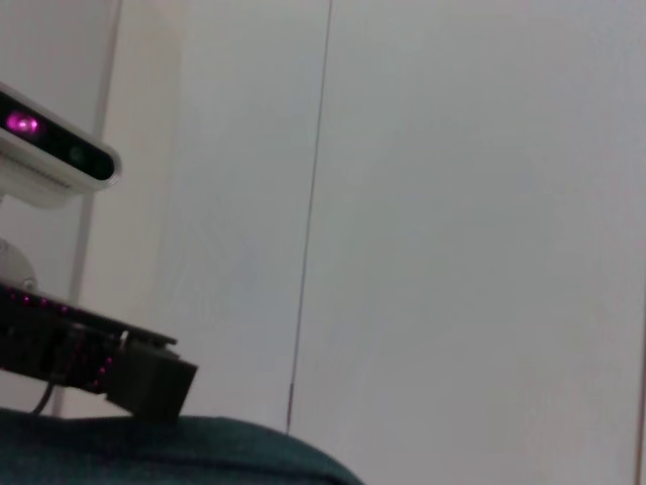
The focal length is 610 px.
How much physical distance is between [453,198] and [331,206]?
0.148 meters

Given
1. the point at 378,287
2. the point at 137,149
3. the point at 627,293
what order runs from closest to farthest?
the point at 627,293 < the point at 378,287 < the point at 137,149

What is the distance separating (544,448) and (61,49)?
3.291 ft

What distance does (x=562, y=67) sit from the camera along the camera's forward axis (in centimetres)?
45.0

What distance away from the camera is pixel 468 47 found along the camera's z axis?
51.3cm

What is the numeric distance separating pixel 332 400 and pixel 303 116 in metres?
0.300

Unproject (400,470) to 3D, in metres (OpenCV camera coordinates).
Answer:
(0.060, 0.192, 0.523)

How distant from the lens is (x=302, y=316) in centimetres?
63.2

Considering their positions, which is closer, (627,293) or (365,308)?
(627,293)

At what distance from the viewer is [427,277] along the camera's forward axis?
0.522 metres

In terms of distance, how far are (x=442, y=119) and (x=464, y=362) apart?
0.205 m

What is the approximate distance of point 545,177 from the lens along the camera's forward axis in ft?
1.485

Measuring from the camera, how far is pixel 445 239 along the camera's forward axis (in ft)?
1.680

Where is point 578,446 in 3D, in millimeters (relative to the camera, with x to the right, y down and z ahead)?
(169, 137, 419)

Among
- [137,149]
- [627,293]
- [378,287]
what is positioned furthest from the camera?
[137,149]

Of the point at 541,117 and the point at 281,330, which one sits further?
the point at 281,330

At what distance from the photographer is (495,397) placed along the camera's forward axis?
467 millimetres

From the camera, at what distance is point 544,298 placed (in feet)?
1.459

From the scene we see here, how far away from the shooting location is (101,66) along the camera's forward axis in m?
1.102

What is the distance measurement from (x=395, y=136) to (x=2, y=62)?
2.533 ft

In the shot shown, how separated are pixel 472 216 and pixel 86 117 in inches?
32.78

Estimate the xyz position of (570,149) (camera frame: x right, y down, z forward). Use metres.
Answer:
(0.172, -0.068, 0.441)
